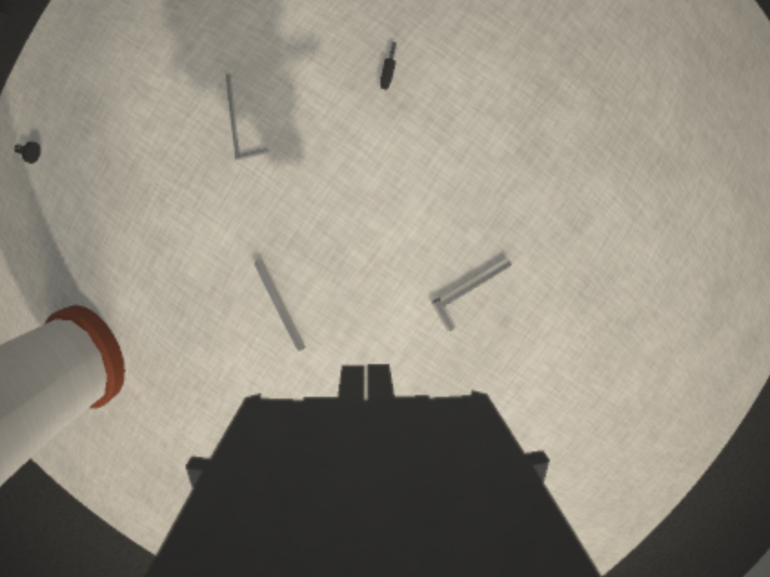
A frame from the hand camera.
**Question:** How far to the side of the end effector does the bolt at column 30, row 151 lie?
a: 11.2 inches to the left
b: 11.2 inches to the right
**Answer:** a

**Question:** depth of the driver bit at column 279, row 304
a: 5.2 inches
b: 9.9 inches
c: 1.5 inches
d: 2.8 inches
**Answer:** b

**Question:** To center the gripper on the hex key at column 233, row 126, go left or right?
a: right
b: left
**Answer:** b

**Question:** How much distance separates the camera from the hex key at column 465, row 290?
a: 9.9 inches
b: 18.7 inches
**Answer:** a

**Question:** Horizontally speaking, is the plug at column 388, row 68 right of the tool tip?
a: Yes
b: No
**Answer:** a

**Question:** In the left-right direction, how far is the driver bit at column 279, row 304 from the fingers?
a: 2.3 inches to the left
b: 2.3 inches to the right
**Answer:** a

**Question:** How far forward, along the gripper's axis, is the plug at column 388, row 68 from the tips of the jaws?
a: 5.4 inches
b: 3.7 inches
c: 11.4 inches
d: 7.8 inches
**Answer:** b

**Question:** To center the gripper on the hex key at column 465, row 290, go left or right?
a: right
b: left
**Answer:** a

